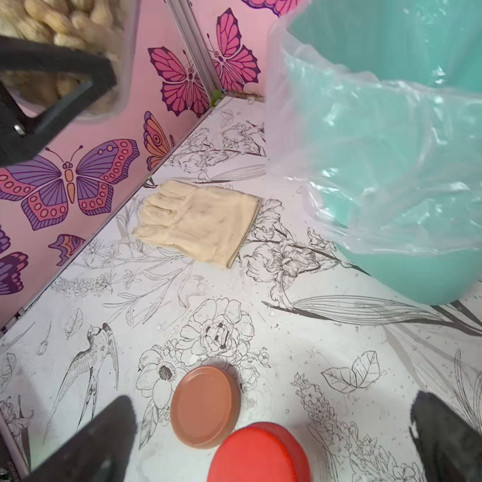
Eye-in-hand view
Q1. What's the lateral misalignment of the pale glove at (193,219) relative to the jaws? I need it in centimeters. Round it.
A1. left by 14 cm

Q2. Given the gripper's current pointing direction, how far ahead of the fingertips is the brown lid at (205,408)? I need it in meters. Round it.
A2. 0.16 m

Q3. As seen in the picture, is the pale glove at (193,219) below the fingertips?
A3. no

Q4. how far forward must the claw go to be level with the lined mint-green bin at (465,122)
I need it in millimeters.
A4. 81 mm

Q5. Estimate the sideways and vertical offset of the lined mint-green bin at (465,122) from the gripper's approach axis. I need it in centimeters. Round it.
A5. right by 9 cm; up by 8 cm

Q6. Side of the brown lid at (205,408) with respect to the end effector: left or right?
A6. left

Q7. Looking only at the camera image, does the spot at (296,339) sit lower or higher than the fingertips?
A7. higher

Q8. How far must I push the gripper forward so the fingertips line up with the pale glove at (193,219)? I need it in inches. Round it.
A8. 16 in

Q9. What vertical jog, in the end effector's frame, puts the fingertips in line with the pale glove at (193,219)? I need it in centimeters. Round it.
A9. down by 9 cm

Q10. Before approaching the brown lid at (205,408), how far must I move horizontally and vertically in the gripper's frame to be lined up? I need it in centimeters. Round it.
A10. left by 8 cm; down by 21 cm

